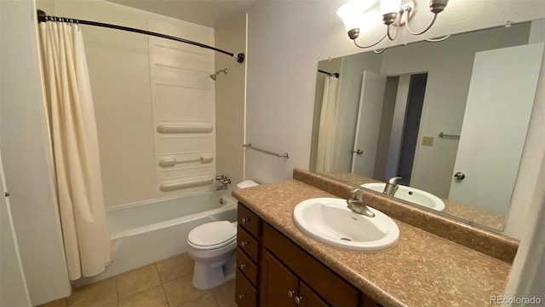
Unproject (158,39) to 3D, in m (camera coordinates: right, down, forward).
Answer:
(-1.17, -1.17, 2.18)

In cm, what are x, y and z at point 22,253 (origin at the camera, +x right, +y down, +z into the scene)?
(-156, 62, 133)

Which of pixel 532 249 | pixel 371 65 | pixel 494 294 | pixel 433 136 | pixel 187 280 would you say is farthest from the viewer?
pixel 187 280

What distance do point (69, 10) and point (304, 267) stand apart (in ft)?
8.78

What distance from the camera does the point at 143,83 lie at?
218 centimetres

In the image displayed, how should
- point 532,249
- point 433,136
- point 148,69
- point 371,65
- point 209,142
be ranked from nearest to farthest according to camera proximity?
point 532,249
point 433,136
point 371,65
point 148,69
point 209,142

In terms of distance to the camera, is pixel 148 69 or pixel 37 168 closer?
pixel 37 168

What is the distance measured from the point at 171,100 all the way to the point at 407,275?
249 cm

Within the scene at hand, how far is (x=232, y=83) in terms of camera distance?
2.26 metres

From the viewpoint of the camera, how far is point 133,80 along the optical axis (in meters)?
2.13

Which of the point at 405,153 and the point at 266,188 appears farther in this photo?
the point at 266,188

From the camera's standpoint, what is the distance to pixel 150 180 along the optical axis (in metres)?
2.38

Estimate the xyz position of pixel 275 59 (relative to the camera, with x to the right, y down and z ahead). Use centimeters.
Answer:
(2, -74, 168)

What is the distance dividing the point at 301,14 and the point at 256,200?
1.26 metres

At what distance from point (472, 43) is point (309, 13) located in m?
0.90

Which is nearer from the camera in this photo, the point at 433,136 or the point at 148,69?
the point at 433,136

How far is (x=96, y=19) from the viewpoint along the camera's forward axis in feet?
6.28

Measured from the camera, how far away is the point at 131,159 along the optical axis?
2.24m

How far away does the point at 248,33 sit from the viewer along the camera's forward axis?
196cm

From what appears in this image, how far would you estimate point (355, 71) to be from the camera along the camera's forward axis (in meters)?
1.24

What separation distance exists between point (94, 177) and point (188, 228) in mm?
874

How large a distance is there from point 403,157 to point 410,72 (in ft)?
1.36

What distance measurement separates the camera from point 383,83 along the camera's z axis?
1150 mm
